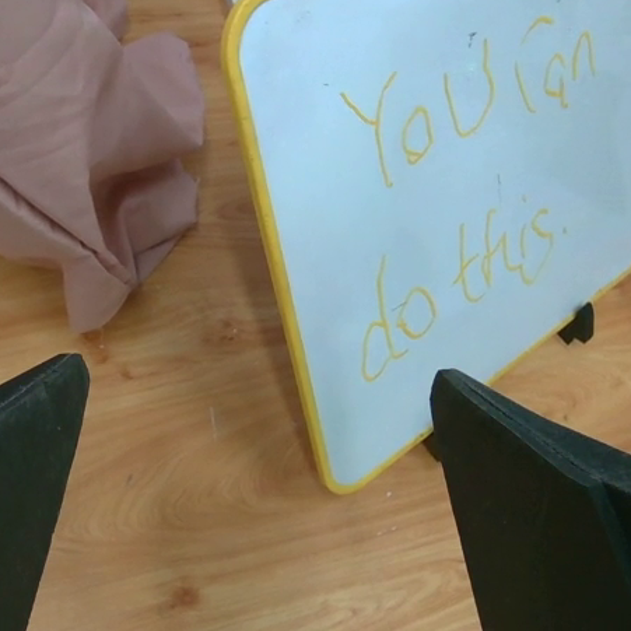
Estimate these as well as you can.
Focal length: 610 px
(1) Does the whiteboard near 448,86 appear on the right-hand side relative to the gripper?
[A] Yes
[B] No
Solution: A
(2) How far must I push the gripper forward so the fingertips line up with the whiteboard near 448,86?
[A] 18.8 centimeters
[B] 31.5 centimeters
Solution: A
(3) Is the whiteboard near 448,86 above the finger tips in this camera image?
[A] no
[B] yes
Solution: B
